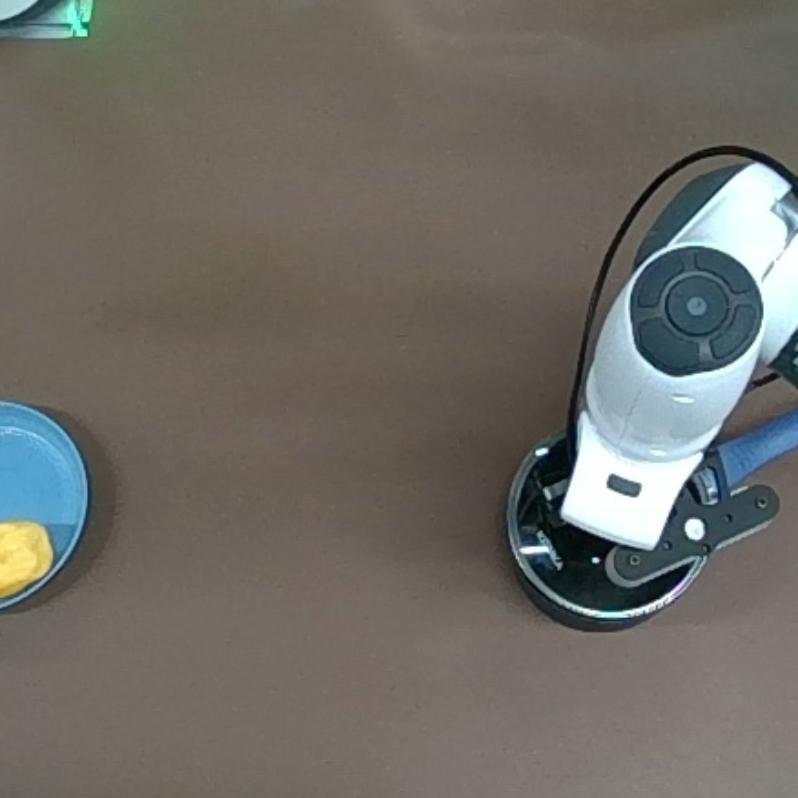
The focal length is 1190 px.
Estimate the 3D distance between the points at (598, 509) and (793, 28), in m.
0.756
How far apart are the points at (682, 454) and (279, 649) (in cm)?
48.0
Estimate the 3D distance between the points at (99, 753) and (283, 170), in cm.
58.9
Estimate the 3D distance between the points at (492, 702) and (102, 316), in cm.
52.8
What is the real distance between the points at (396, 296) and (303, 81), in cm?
26.7
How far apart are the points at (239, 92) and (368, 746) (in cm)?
67.7
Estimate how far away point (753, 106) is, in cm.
123.1
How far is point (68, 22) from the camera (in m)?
1.263
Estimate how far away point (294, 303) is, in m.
1.157
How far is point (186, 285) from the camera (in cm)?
116.4
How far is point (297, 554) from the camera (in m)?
1.076
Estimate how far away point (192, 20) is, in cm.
126.3
